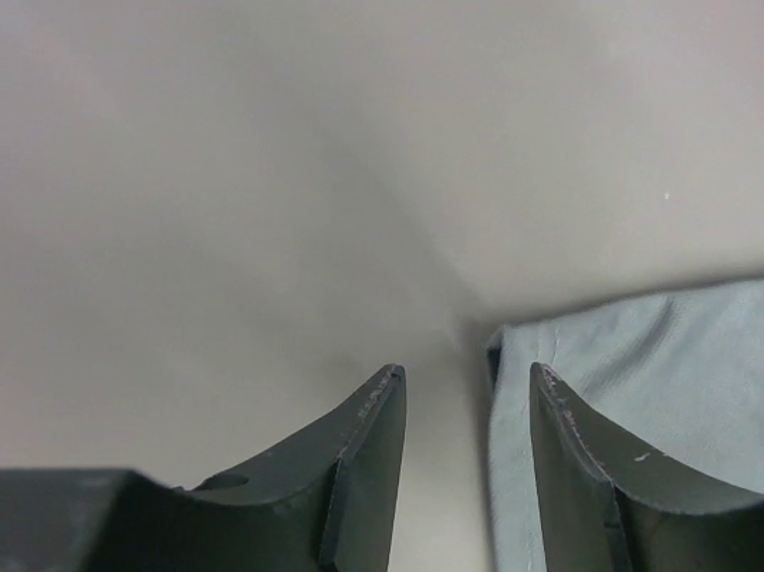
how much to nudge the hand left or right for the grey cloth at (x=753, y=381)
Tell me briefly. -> 102 mm right, more or less.
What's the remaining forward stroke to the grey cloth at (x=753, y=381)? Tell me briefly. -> About 25 mm along the axis.
